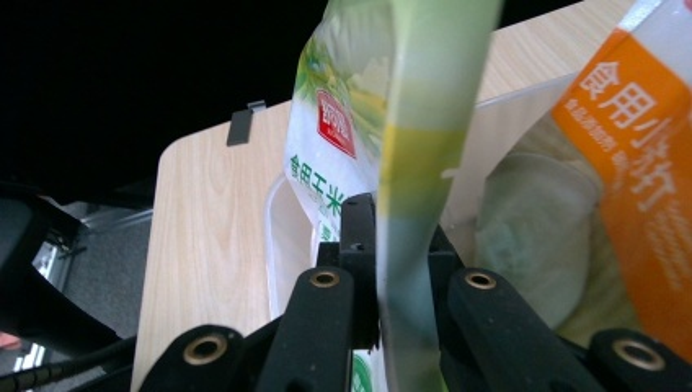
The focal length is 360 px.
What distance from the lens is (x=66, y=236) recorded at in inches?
44.48

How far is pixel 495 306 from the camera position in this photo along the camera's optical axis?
0.203 ft

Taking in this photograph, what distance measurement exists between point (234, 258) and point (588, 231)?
223 mm

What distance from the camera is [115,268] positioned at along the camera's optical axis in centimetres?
109.4

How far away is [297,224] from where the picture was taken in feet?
0.60

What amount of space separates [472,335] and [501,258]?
122mm

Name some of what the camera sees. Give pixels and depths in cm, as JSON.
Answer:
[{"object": "orange-labelled white pack", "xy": [637, 123], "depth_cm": 12.6}]

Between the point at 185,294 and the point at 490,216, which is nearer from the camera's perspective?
the point at 490,216

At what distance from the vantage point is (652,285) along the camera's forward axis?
0.322 ft

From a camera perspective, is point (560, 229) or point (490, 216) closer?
point (560, 229)

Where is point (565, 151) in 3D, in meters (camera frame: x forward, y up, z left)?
(0.148, 0.019, -0.092)

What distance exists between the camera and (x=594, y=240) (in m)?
0.13

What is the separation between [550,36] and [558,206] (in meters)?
0.25

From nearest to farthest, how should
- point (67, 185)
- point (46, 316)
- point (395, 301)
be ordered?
point (395, 301) → point (46, 316) → point (67, 185)

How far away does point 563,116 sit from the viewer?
150 millimetres

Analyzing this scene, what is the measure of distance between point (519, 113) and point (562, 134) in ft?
0.10

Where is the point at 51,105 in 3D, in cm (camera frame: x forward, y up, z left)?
(75.0, 19.3, 62.6)

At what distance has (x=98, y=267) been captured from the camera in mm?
1109
